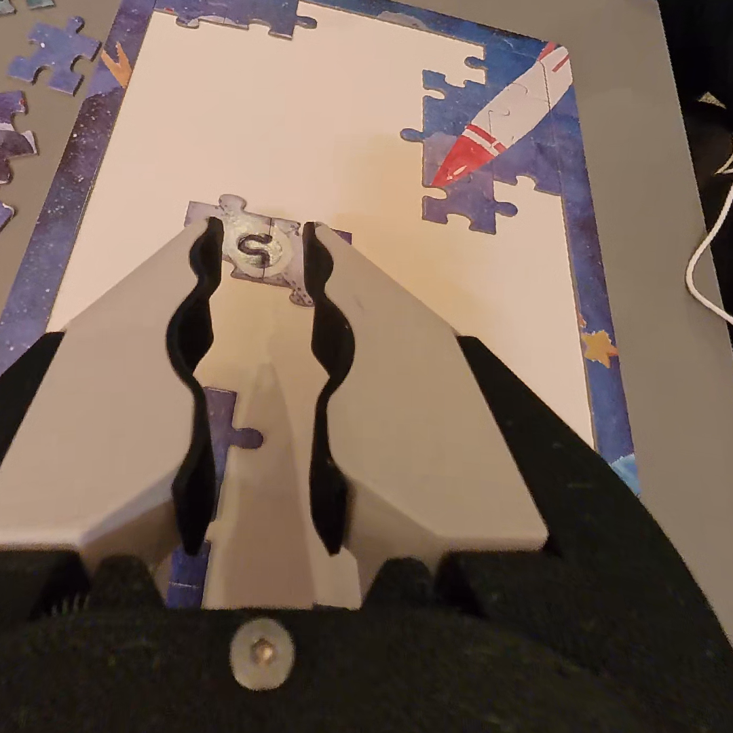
How much distance separates the camera from the puzzle tray at pixel [71, 194] (centimetres)? No need to be exact. Approximately 17 centimetres
So how far away from us is the point at [556, 109] in this picture (centimetres)? No need to be exact. Approximately 26 centimetres
distance camera the point at [503, 168]
Give it in centimetres. No need to be exact. Approximately 24 centimetres
I want to know how far the puzzle tray at pixel [71, 194] is from the point at [556, 109]. Give it in centimetres. No need to be exact. Approximately 22 centimetres
The point at [521, 386] and the point at [224, 54]: distance (centimetres)? No need to be exact. Approximately 20 centimetres
So how far away from us is the point at [1, 414] in this picture (centimetres)? No need to be exact. Approximately 7 centimetres
